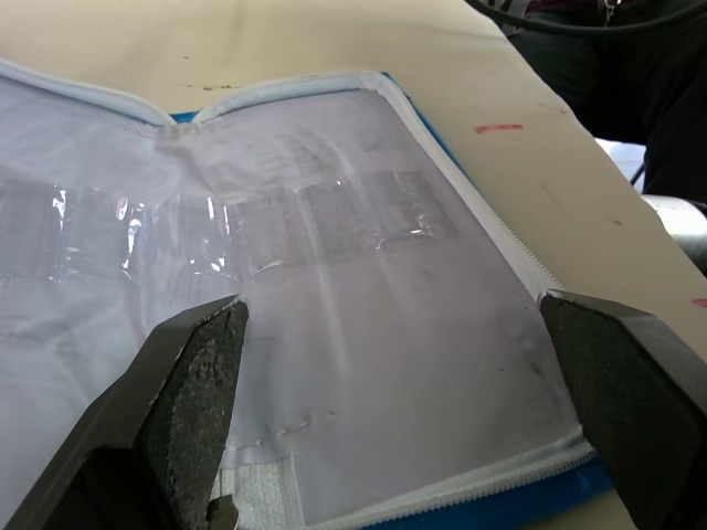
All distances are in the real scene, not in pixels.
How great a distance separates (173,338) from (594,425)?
7.5cm

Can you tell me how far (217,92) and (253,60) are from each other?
0.033m

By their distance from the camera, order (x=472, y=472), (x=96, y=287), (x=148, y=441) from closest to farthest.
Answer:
1. (x=148, y=441)
2. (x=472, y=472)
3. (x=96, y=287)

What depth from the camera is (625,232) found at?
0.123 m

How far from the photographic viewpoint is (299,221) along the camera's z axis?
11.7 cm

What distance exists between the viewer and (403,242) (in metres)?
0.113

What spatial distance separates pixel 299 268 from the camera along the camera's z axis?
108 mm

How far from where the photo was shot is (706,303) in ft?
0.350

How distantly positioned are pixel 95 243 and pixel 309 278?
0.053 m

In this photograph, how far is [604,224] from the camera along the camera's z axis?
0.124 meters

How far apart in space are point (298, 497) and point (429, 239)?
6.7cm

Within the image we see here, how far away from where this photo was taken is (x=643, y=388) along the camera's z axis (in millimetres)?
65

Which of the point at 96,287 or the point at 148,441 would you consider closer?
the point at 148,441

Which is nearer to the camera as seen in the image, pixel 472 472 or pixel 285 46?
pixel 472 472

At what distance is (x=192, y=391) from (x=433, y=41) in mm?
204

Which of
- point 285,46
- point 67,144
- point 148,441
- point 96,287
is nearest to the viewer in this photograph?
point 148,441

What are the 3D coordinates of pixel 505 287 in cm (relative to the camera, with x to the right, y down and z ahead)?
(3.6, 0.6, 10.3)

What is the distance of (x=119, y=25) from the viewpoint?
0.676 ft

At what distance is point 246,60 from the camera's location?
0.188 metres

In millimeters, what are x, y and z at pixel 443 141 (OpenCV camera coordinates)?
(30, -41, 145)

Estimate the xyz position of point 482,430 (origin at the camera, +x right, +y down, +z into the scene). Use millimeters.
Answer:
(24, 32, 82)

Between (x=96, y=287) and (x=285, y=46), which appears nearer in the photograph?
(x=96, y=287)
